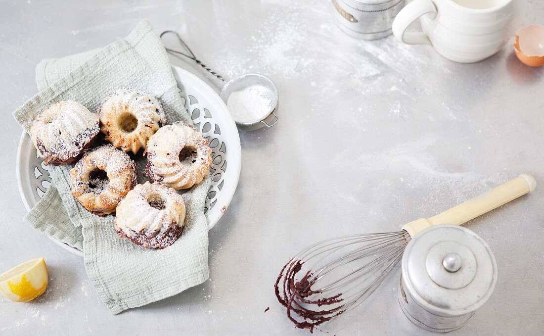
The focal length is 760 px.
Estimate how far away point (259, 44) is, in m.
0.966
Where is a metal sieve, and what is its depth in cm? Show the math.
Pixel: (238, 86)
Edge pixels: (162, 31), (278, 119)
Size in the image = sqrt((278 - 162)^2 + (119 - 31)^2) = 146 px
Real size: about 17.7 cm
Depth = focal length * real size / size in the image = 760 * 17.7 / 146 = 92.1 cm
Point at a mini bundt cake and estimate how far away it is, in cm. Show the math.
Pixel: (151, 216)
Edge pixels: (115, 221), (184, 210)
Size in the image = sqrt((184 - 115)^2 + (221 - 210)^2) = 70 px
Real size: about 7.6 cm
Depth = focal length * real size / size in the image = 760 * 7.6 / 70 = 82.5 cm
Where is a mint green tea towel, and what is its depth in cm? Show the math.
Pixel: (96, 232)
Edge pixels: (96, 49), (140, 304)
Size in the image = sqrt((140 - 96)^2 + (304 - 49)^2) = 259 px
Real size: about 29.1 cm
Depth = focal length * real size / size in the image = 760 * 29.1 / 259 = 85.4 cm
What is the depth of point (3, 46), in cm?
99.0
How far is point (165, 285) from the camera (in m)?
0.823
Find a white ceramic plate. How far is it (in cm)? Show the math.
Pixel: (202, 120)
Edge pixels: (18, 179), (238, 136)
Size in the image = sqrt((238 - 18)^2 + (179 - 136)^2) = 224 px
Real size: about 25.8 cm
Depth = focal length * real size / size in the image = 760 * 25.8 / 224 = 87.5 cm
